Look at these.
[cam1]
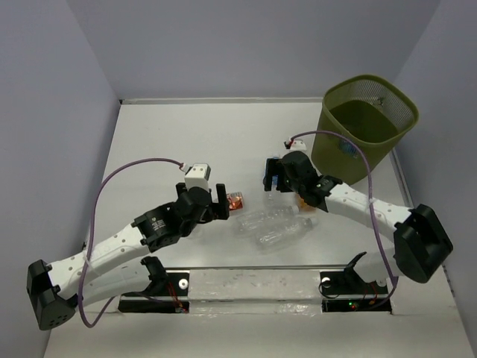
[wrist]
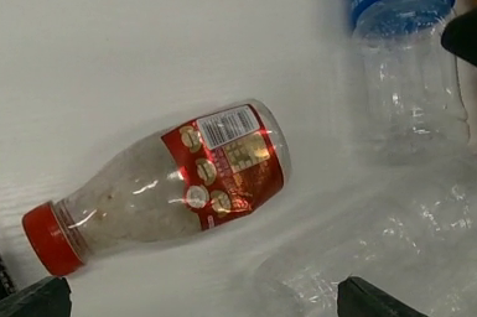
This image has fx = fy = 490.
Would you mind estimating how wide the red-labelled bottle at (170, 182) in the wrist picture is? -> 59 millimeters
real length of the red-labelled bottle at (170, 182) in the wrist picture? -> 144 millimeters
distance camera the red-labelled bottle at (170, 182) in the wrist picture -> 253 millimeters
